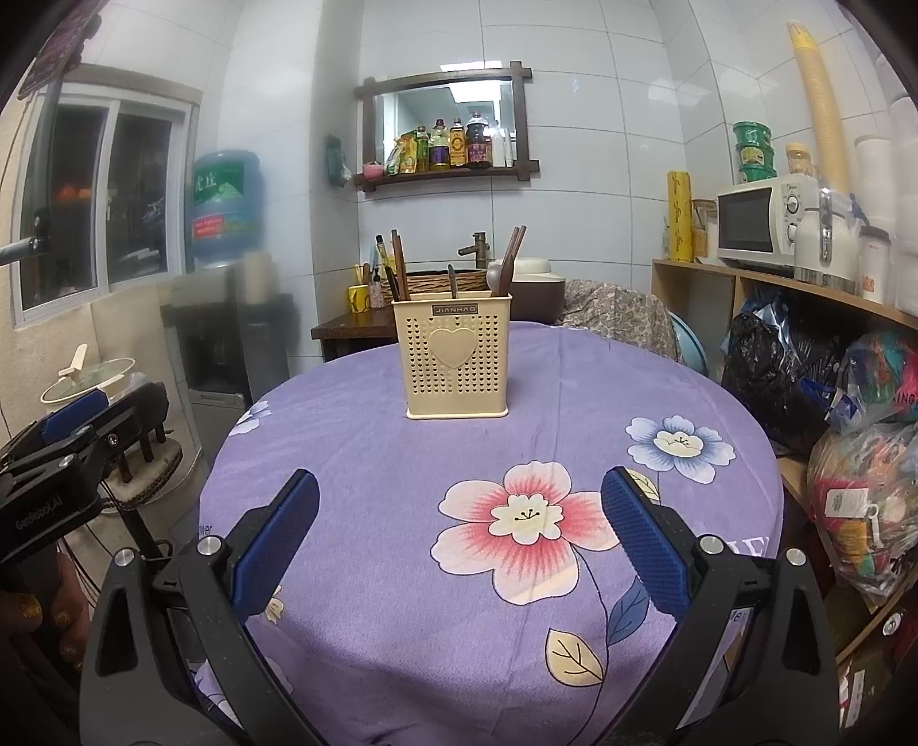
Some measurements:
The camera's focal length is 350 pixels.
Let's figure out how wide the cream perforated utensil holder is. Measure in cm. 13.0 centimetres wide.
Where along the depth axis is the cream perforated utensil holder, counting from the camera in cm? 43.1 centimetres.
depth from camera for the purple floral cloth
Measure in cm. Its depth is about 36.7 centimetres.
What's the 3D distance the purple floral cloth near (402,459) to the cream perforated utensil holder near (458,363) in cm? Best guess: 13.6 centimetres.
